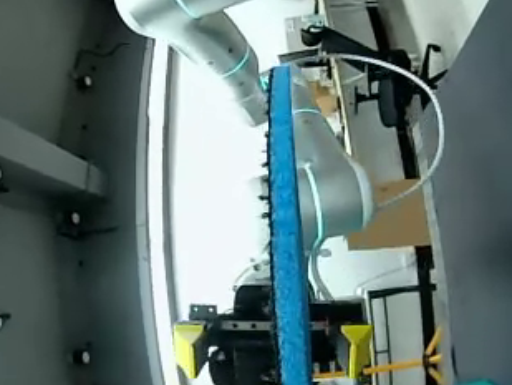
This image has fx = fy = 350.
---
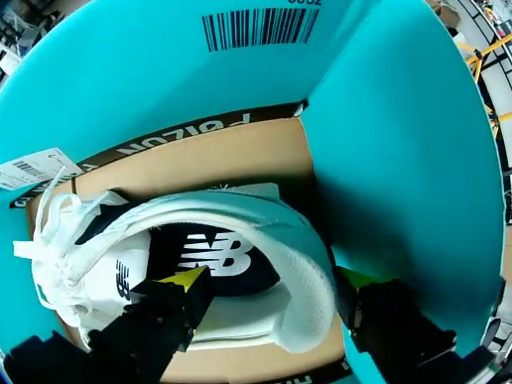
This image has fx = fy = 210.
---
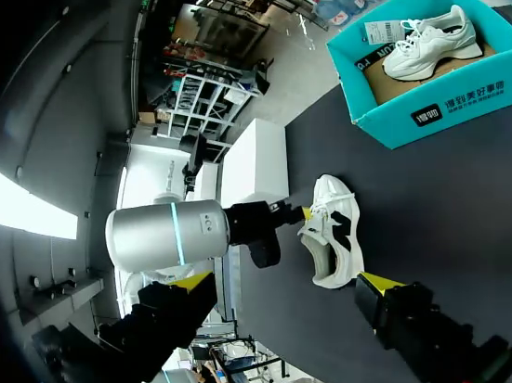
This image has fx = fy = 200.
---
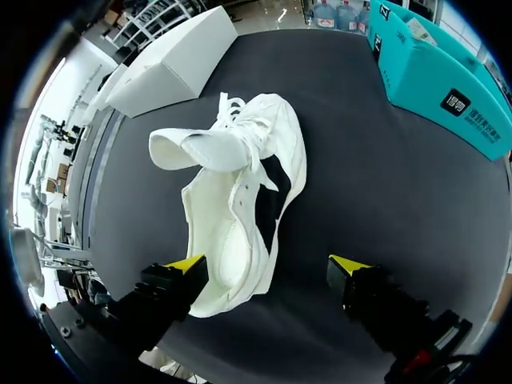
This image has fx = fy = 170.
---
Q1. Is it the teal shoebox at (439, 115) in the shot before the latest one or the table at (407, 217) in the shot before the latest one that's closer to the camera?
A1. The teal shoebox

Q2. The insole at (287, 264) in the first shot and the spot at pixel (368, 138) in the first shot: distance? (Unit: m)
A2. 3.30m

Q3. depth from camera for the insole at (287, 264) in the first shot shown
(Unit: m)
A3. 0.07m

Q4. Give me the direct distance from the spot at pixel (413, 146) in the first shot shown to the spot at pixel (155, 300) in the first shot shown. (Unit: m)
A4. 2.75m

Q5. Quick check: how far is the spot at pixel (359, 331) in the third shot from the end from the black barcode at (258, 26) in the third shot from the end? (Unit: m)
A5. 0.12m

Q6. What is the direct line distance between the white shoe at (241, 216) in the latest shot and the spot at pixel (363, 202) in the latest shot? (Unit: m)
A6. 0.17m

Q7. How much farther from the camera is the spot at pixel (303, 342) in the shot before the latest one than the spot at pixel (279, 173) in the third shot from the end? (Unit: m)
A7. 0.33m

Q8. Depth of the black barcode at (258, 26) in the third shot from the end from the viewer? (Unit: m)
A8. 0.06m

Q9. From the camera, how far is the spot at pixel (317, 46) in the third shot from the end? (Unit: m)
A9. 0.08m

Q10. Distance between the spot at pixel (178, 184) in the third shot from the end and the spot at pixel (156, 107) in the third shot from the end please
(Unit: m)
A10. 0.08m

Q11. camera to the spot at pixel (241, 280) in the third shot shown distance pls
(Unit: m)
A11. 0.99m

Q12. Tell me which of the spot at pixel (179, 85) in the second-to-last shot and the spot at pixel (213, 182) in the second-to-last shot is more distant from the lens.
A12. The spot at pixel (179, 85) in the second-to-last shot

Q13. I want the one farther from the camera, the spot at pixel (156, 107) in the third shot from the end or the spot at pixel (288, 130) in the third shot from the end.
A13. The spot at pixel (288, 130) in the third shot from the end

